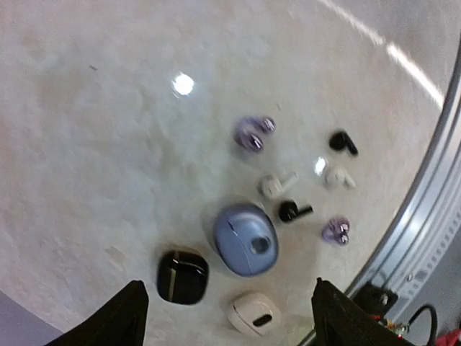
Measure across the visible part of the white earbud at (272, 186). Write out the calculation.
Physical size ≈ 2.8 cm
Edges: (260, 188), (294, 184)
Size in the image = sqrt((294 - 260)^2 + (188 - 184)^2) = 34 px
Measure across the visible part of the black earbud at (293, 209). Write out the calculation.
Physical size ≈ 1.8 cm
Edges: (289, 199), (298, 218)
Size in the image = sqrt((298 - 289)^2 + (218 - 199)^2) = 21 px
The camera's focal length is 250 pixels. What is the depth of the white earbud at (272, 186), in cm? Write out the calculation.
Distance = focal length * physical size / size in the image = 250 * 2.8 / 34 = 20.6 cm
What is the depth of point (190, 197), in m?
0.196
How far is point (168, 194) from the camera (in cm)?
19.5
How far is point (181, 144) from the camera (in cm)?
18.7
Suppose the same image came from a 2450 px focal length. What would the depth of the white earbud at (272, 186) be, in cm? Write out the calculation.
Distance = focal length * physical size / size in the image = 2450 * 2.8 / 34 = 201.8 cm
